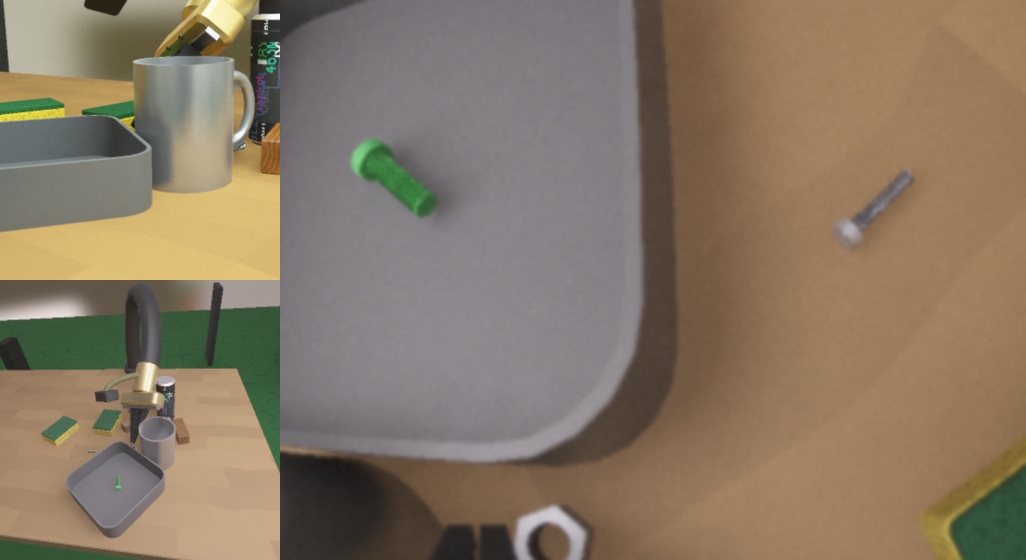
### Depth to the spot at x=792, y=375, please. [centimeters] Round it.
About 14 cm

### From where this photo was taken, how far away is the nut at x=535, y=553? [centimeters] Round it.
About 14 cm

### From the nut at x=535, y=553, how far is the bolt at x=393, y=176? [centimeters] Round it.
About 11 cm

### From this vantage point, how far off is the tray at x=480, y=113? [centimeters] Round it.
About 18 cm

### For this image, determine the depth of the bolt at x=393, y=176. [centimeters] Round it.
About 17 cm

### Say how far the spot at x=948, y=444 is from the tray at x=480, y=113. [centimeters] Round it.
About 15 cm

